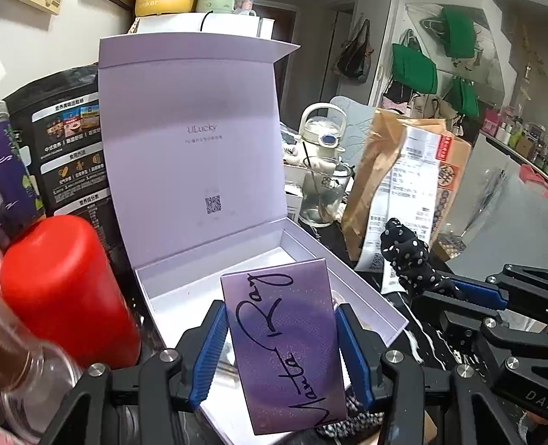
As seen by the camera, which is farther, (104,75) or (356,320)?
(104,75)

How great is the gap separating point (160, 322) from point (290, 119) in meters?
3.666

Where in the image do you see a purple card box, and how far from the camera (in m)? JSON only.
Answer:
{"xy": [284, 345], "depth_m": 0.104}

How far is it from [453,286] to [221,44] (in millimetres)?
297

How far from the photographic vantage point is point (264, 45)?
0.242 m

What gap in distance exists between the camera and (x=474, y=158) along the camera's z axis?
128.4 centimetres

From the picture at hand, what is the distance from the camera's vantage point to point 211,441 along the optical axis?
0.160m

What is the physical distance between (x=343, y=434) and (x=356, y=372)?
169mm

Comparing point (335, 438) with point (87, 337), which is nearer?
point (87, 337)

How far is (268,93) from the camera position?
0.300 meters

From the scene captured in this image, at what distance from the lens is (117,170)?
8.48 inches

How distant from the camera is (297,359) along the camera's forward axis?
0.336ft

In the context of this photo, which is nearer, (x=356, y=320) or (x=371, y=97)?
(x=356, y=320)

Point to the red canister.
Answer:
[61,287]

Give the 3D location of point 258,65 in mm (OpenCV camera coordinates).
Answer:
(-20, -204, 282)

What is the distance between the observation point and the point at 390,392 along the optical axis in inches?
2.28

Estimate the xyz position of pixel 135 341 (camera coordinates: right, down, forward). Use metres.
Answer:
(-0.141, 0.117, 0.207)

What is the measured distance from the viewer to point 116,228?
23.9 centimetres

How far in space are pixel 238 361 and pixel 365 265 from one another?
290mm
